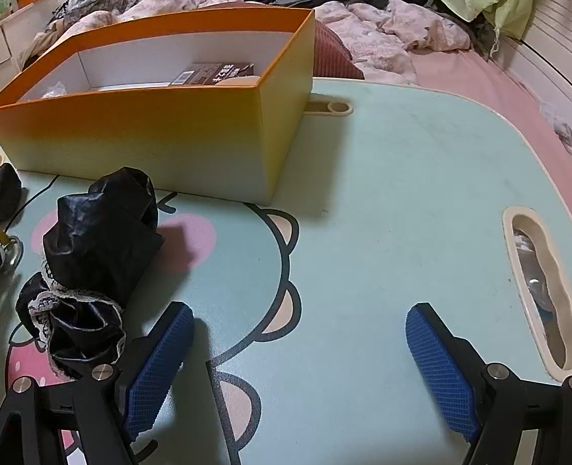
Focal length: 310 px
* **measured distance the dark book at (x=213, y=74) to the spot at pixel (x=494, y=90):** 66 centimeters
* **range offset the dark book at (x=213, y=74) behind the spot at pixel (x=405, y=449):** 12 centimeters
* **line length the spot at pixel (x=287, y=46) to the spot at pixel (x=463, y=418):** 16 centimeters
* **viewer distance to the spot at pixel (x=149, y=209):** 13 centimeters
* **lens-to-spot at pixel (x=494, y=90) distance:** 54 centimeters
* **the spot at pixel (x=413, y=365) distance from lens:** 10 centimeters
